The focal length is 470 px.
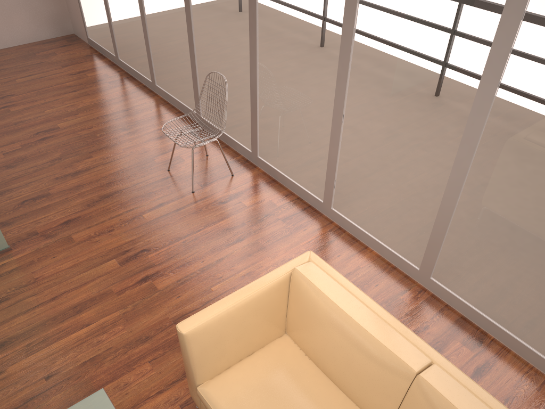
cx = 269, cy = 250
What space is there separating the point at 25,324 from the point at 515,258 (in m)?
3.16

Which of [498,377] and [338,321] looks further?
[498,377]

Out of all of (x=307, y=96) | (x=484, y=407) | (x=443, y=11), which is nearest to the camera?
(x=484, y=407)

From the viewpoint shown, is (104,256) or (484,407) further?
(104,256)

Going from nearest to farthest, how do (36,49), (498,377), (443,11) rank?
(443,11) → (498,377) → (36,49)

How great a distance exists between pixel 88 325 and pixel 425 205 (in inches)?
94.7

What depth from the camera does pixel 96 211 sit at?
408 centimetres

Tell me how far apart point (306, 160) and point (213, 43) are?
1455mm

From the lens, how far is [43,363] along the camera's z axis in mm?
2960

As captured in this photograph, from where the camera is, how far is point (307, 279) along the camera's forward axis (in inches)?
93.4

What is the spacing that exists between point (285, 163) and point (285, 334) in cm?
199

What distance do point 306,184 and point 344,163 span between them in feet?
1.89

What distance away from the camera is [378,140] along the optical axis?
321 centimetres

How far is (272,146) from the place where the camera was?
4.26m

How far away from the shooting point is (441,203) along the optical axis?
9.85ft

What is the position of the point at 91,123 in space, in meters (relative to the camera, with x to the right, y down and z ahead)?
(-1.97, -1.40, 5.22)

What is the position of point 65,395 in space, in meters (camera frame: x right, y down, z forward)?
(-1.21, 0.87, 2.80)

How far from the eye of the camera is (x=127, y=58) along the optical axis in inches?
238

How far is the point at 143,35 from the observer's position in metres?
5.38

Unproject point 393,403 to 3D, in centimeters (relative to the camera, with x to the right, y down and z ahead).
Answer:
(56, 69, 213)

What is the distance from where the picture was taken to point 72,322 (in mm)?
3199

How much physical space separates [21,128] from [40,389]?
343 centimetres
